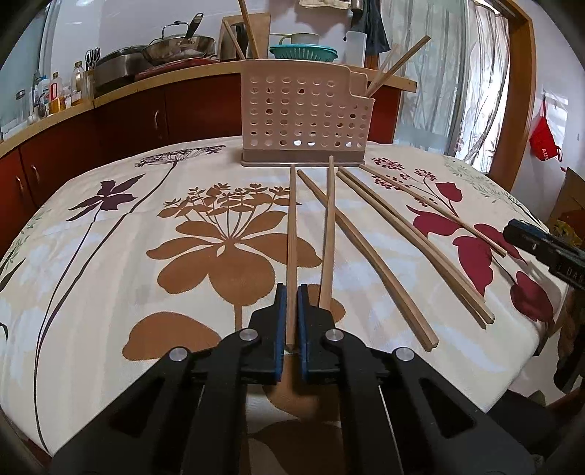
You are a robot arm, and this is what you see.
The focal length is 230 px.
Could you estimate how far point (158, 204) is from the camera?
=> That's 21.0 cm.
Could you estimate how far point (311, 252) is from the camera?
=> That's 16.5 cm.
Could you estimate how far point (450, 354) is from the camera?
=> That's 9.6 cm.
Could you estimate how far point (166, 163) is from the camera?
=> That's 30.7 cm.
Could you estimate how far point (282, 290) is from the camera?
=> That's 11.8 cm.
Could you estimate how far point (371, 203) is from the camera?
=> That's 22.7 cm.
